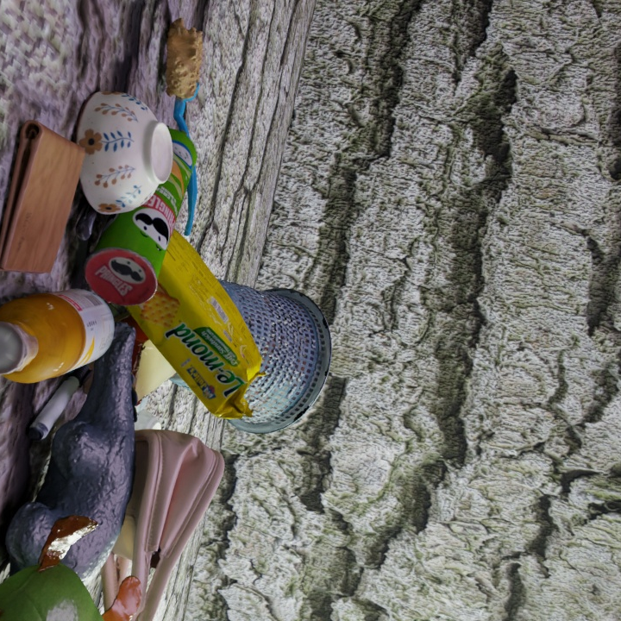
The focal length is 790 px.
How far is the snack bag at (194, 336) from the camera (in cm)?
92.4
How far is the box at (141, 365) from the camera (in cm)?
96.0
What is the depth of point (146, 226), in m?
0.797
